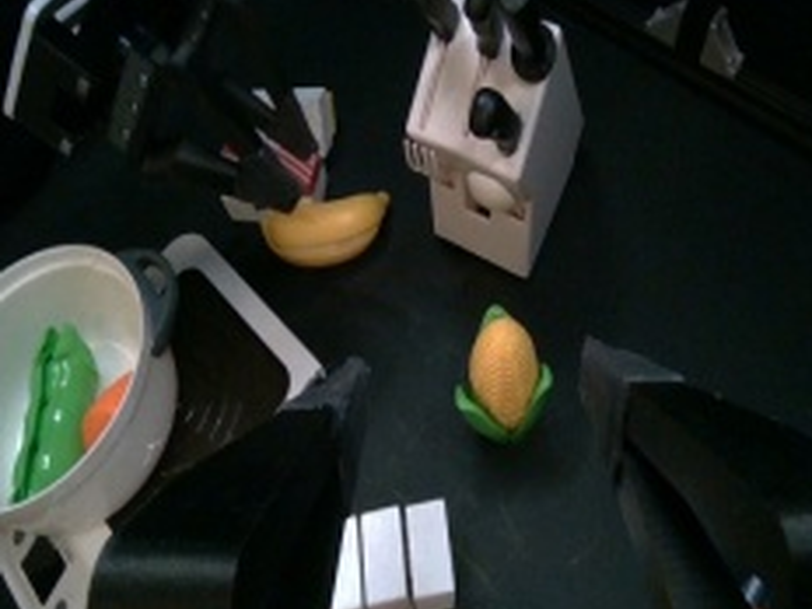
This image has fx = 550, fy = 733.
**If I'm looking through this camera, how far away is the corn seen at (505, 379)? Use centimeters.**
29.6 centimeters from the camera.

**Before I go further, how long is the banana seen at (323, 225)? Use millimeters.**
It's 83 millimeters long.

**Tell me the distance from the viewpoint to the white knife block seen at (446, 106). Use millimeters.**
Estimated at 309 millimeters.

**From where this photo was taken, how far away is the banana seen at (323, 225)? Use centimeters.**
The camera is 38.9 centimeters from the banana seen at (323, 225).

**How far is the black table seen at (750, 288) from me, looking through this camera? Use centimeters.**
It's about 37.3 centimeters away.

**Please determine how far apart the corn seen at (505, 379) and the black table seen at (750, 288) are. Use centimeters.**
Looks like 19.5 centimeters.

